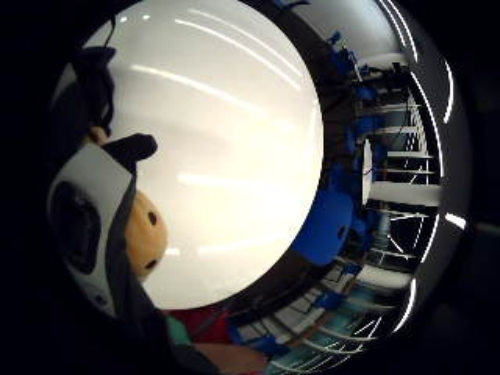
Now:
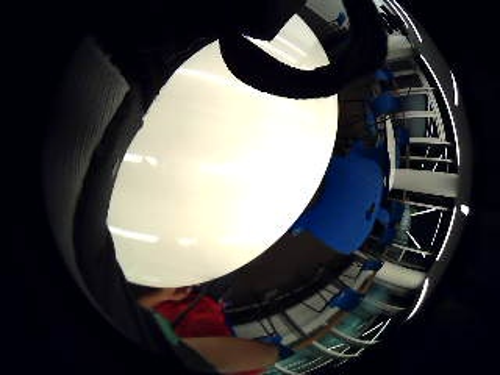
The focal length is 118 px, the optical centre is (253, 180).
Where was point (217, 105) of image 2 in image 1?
[245, 201]
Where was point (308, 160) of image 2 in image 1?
[295, 217]
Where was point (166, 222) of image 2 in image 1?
[214, 272]
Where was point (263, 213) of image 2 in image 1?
[266, 254]
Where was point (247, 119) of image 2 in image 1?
[262, 205]
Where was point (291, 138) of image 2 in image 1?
[286, 208]
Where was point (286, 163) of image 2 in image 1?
[282, 224]
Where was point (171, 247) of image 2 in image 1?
[214, 284]
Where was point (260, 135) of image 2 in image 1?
[268, 213]
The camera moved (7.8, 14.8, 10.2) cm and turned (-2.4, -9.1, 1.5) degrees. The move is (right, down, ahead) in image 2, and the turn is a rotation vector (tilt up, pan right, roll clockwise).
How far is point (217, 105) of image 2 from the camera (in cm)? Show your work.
Same point in image 1: (245, 201)
Lens distortion: too large to triangulate
Depth by eye ~ 15.5 cm
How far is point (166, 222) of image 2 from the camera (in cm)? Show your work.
Same point in image 1: (214, 272)
Lens distortion: too large to triangulate
Depth by eye ~ 14.3 cm
